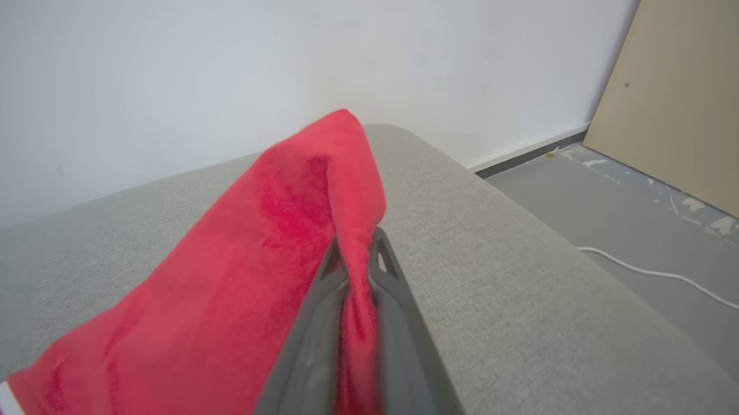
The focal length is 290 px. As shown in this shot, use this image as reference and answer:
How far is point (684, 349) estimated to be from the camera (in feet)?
0.486

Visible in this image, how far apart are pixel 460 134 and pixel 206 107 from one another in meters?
0.521

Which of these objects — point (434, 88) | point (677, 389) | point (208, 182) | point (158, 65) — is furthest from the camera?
point (434, 88)

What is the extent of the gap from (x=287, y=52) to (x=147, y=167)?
29.2 cm

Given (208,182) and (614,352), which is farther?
(208,182)

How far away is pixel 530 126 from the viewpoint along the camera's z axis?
757mm

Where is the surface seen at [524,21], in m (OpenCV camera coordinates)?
(0.316, -0.380, 0.588)

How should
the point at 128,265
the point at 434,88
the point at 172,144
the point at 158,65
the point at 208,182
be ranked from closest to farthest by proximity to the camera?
the point at 128,265
the point at 208,182
the point at 158,65
the point at 172,144
the point at 434,88

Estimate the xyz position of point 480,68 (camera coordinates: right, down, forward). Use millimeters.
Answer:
(231, -290, 605)

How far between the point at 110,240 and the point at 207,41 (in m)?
0.311

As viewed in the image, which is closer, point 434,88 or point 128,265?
point 128,265

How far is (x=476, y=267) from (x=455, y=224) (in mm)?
49

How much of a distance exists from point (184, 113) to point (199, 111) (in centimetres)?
2.2

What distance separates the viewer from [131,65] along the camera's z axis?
38.8 cm

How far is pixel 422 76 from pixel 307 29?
230 mm

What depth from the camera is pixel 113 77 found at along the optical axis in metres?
0.386

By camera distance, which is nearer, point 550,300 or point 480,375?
point 480,375

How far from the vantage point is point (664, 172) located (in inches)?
28.51

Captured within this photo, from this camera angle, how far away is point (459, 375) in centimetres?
14.6

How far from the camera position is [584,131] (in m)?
0.882

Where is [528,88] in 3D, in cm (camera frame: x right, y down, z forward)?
(38.2, -28.4, 68.7)

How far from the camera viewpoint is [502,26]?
0.574 m

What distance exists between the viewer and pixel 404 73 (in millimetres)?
549
